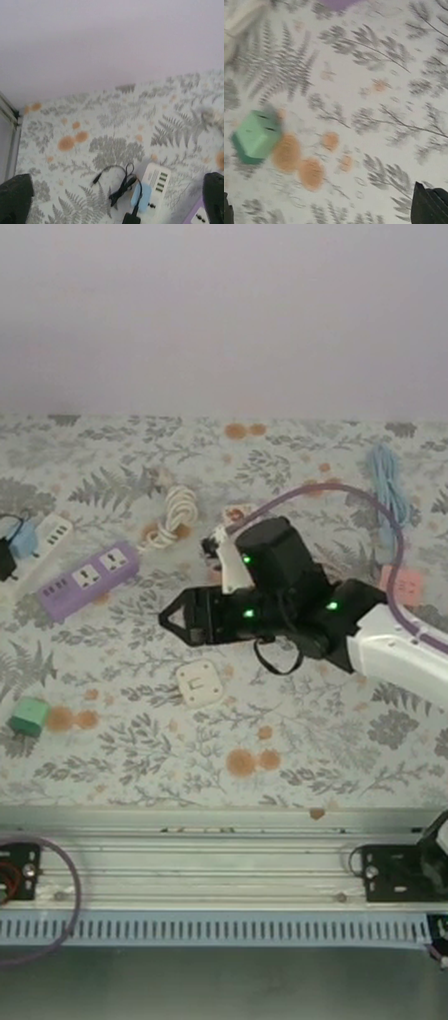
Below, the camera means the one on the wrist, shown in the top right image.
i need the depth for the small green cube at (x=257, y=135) I'd say 0.331 meters.
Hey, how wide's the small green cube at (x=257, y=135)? 0.060 meters wide.
